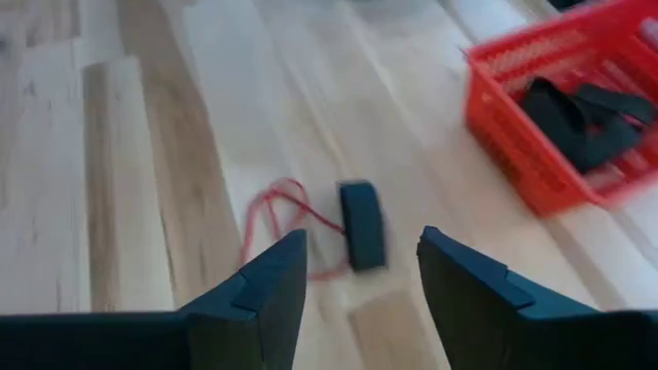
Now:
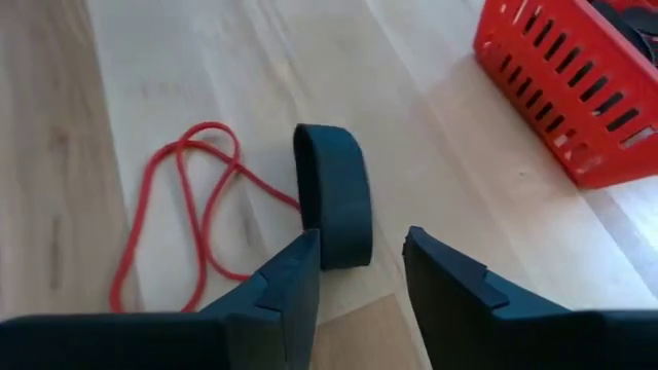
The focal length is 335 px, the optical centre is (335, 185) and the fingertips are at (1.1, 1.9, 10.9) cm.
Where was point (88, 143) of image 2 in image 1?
[214, 193]
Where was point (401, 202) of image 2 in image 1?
[409, 225]
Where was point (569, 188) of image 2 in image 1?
[531, 218]
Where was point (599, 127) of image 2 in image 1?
[542, 181]
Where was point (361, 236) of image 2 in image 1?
[379, 249]
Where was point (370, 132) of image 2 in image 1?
[389, 179]
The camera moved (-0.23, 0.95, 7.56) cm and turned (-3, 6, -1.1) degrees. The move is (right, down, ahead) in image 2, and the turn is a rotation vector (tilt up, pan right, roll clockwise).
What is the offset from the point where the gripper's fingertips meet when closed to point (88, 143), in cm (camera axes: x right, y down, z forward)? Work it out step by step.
In image 1: (214, 193)
Lens distortion: small
With the camera's turn undone = (214, 193) rotated by (3, -6, 1.1) degrees = (173, 173)
Disparity in x = 173 - 88 = 85 px
Pixels from centre = 173 - 335 = -162 px
Depth = (focal length · move right - pixels from centre · move ahead) / disparity = (335 · (-0.23) - (-162) · 7.56) / 85 = (-77.05 - (-1224.72)) / 85 = 1147.67 / 85 = 13.5 cm
Right of the camera = (x - centre x) · depth / focal length = (88 - 335) · 13.5 / 335 = -10.0 cm
Down from the camera = (y - centre y) · depth / focal length = (143 - 185) · 13.5 / 335 = -1.7 cm
From the fingertips = (right, down, depth) - fingertips = (-10.0, -1.7, 13.5) - (1.1, 1.9, 10.9) = (-11.1, -3.6, 2.6) cm
Between the fingers? no
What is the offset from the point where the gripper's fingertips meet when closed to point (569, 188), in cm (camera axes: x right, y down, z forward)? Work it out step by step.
In image 1: (531, 218)
Lens distortion: small
With the camera's turn undone = (531, 218) rotated by (3, -6, 1.1) degrees = (485, 202)
Disparity in x = 485 - 569 = -84 px
Pixels from centre = 485 - 335 = 150 px
Depth = (focal length · move right - pixels from centre · move ahead) / disparity = (335 · (-0.23) - 150 · 7.56) / (-84) = (-77.05 - 1134) / (-84) = -1211.05 / (-84) = 14.4 cm
Right of the camera = (x - centre x) · depth / focal length = (569 - 335) · 14.4 / 335 = 10.1 cm
Down from the camera = (y - centre y) · depth / focal length = (188 - 185) · 14.4 / 335 = 0.1 cm
From the fingertips = (right, down, depth) - fingertips = (10.1, 0.1, 14.4) - (1.1, 1.9, 10.9) = (9.0, -1.8, 3.5) cm
Between the fingers? no
